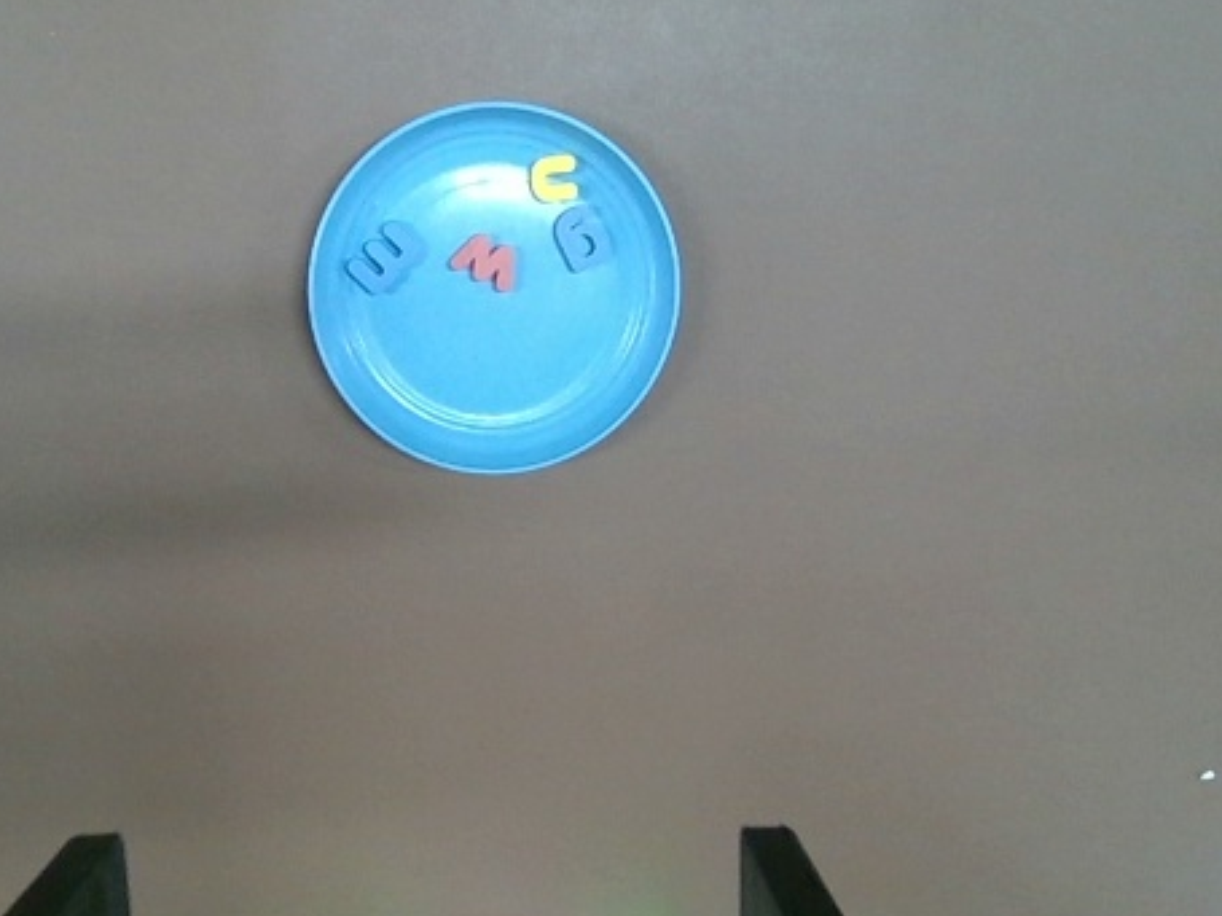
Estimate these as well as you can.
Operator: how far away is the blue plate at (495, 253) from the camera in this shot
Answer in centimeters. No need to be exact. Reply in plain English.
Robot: The blue plate at (495, 253) appears at a camera distance of 56 centimeters.
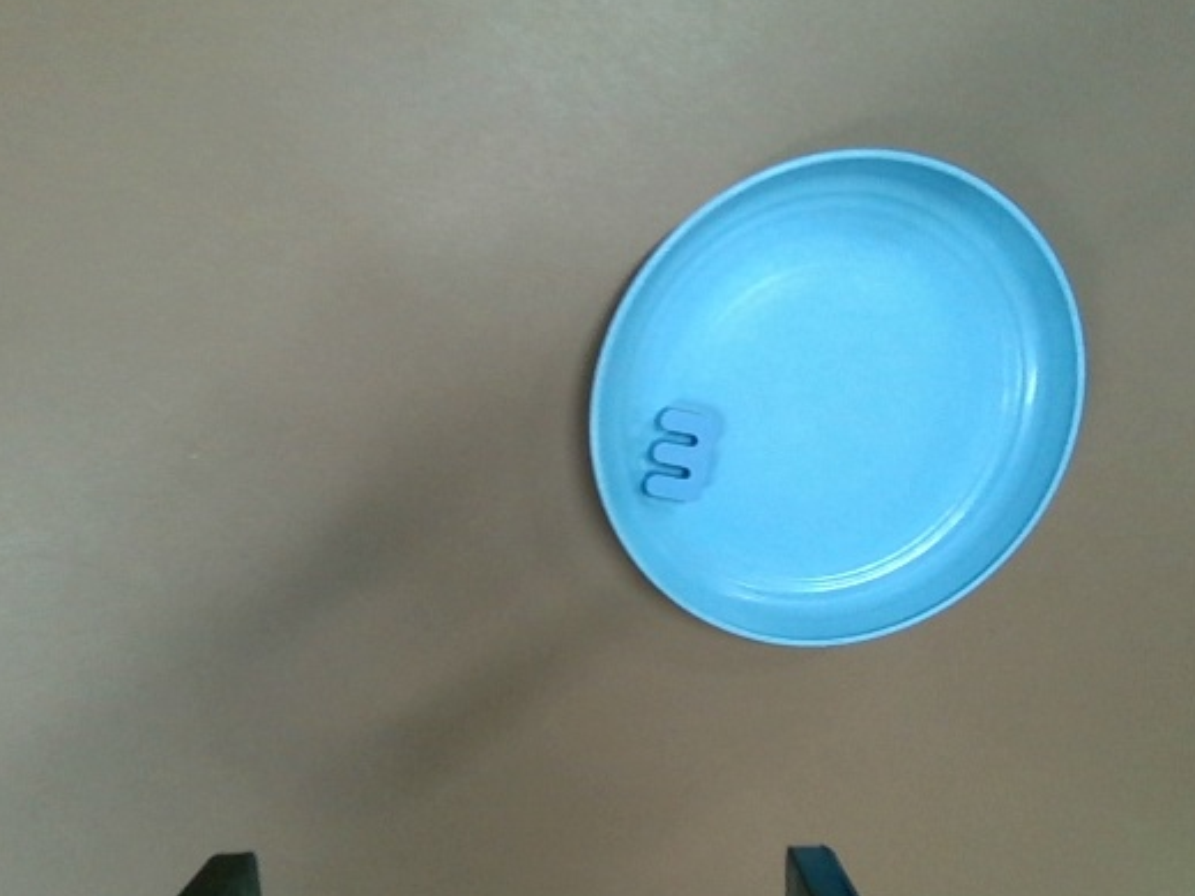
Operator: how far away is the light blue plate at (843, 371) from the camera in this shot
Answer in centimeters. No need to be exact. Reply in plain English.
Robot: The light blue plate at (843, 371) appears at a camera distance of 37 centimeters.
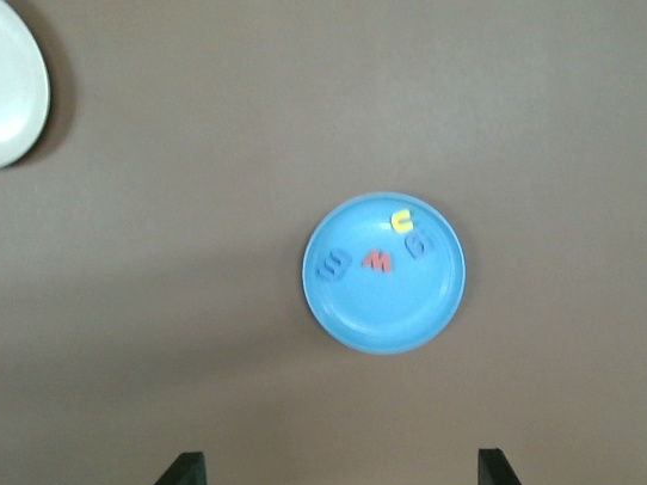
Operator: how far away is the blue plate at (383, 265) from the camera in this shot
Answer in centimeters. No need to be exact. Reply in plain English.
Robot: The blue plate at (383, 265) appears at a camera distance of 58 centimeters.
